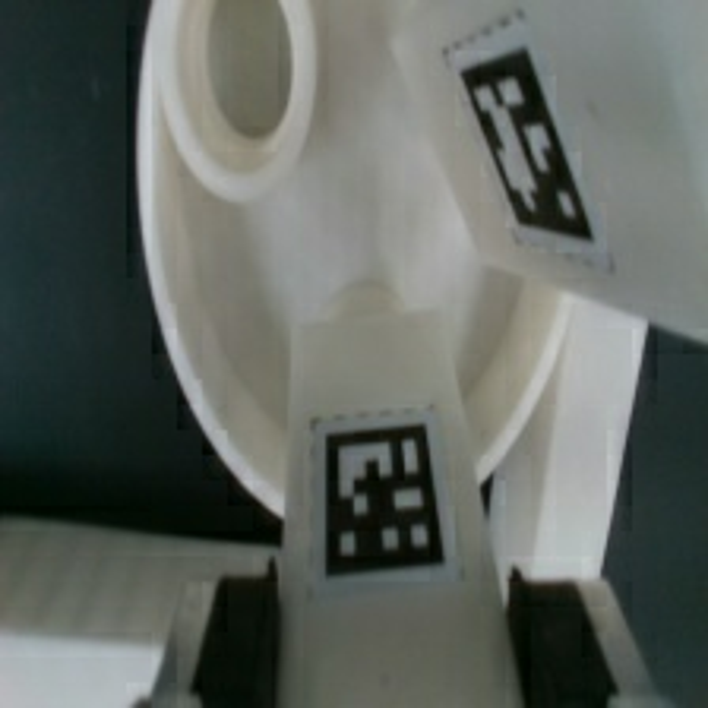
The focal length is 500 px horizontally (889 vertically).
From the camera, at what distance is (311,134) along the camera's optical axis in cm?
12.9

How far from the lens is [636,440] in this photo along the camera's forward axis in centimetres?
16.7

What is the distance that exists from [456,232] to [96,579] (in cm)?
11.8

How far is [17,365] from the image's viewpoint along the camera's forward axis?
0.14m

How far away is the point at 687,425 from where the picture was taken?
0.550 ft

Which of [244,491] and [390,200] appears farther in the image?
[244,491]

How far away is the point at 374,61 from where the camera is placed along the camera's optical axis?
12.8 cm

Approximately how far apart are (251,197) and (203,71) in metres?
0.02

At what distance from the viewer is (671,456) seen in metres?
0.17

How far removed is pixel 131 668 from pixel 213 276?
0.06 meters

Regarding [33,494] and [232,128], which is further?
[33,494]

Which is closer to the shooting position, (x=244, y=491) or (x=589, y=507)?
(x=589, y=507)

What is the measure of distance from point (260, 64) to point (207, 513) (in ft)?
0.26

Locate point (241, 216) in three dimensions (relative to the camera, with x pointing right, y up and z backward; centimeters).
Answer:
(-3.1, 1.9, -13.1)

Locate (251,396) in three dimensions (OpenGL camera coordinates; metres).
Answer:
(-0.028, -0.007, -0.128)

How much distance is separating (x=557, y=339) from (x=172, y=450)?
0.363ft

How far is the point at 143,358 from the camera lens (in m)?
0.14

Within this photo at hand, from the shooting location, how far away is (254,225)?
0.432 feet

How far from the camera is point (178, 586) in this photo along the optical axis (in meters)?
0.15

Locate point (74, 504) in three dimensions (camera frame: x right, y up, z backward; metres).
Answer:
(-0.086, -0.026, -0.151)

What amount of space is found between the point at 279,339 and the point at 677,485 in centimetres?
13.9
